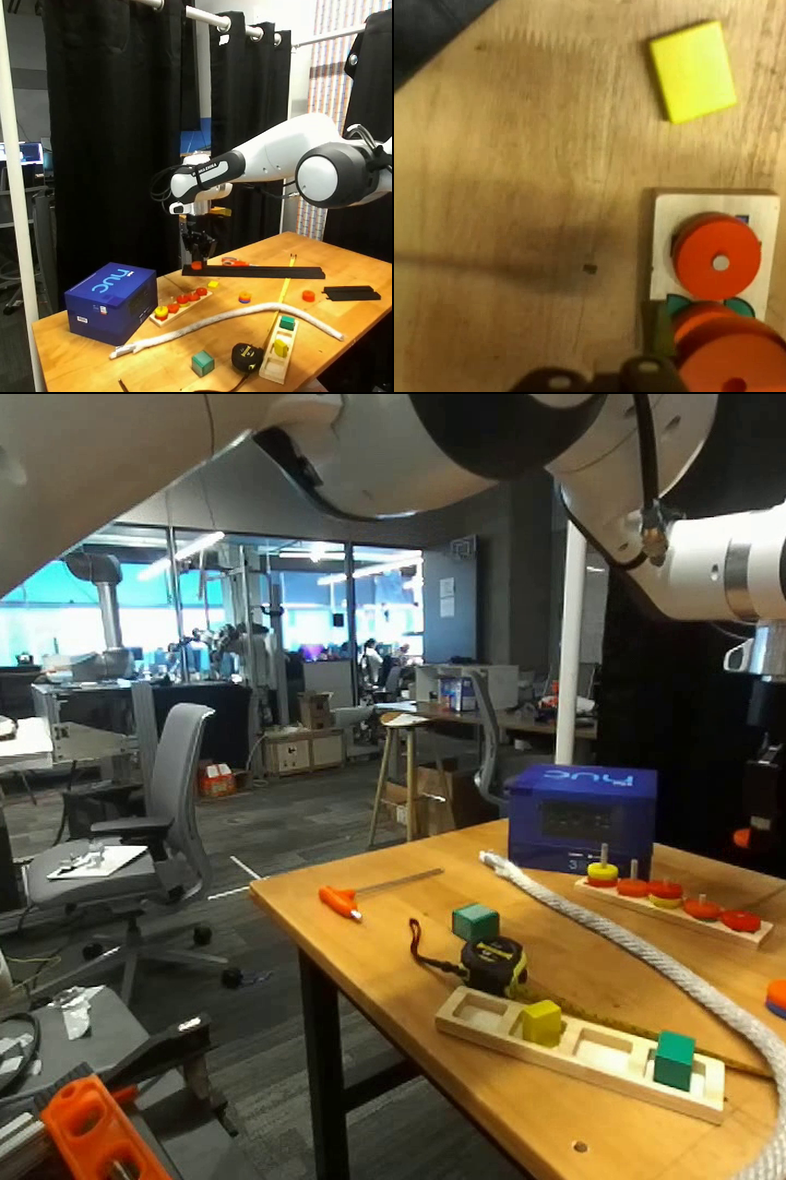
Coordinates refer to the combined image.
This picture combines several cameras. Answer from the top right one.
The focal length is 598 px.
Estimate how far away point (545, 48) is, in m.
0.233
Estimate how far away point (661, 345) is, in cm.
13.9
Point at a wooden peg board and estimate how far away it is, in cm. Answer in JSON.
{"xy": [665, 210], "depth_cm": 24.6}
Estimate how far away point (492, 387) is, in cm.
28.8
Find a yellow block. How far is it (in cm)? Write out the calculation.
Location: (692, 71)
Edges: (681, 29), (706, 115)
Apparent size = sqrt((706 - 681)**2 + (115 - 29)**2) = 90 px
Real size ~ 3.3 cm
Distance = focal length * real size / apparent size = 598 * 3.3 / 90 = 21.9 cm
